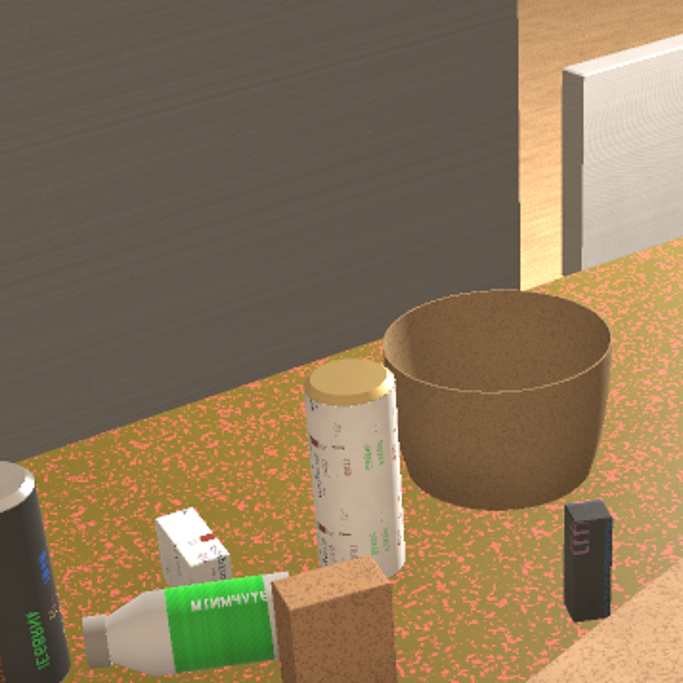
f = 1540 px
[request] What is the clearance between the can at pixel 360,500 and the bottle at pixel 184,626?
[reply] 4.3 centimeters
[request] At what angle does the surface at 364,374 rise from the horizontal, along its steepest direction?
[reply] 0°
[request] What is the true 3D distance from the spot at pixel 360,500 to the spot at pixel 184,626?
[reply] 13.2 centimeters
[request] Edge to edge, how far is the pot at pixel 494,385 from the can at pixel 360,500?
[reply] 4.9 centimeters
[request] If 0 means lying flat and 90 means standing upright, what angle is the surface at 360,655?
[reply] 90°
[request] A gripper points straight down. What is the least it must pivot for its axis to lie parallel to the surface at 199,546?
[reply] 90°
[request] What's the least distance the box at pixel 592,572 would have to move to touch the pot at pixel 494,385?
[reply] 9.4 centimeters
